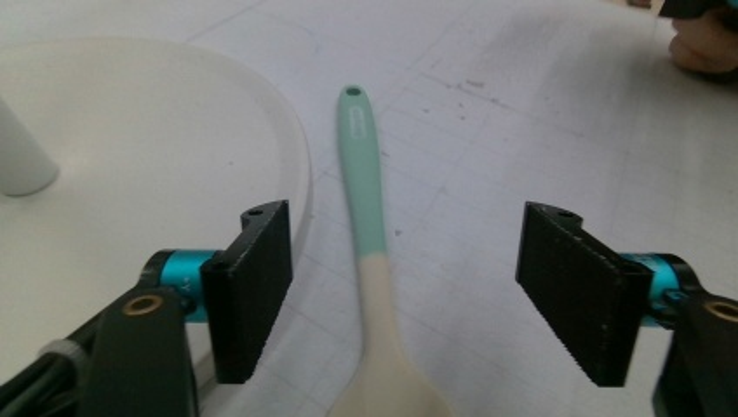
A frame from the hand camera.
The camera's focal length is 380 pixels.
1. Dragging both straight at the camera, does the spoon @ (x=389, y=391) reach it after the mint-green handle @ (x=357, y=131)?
No
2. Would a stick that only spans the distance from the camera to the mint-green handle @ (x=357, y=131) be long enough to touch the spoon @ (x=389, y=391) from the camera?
Yes
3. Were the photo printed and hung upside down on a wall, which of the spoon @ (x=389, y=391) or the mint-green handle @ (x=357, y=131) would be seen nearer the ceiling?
The spoon
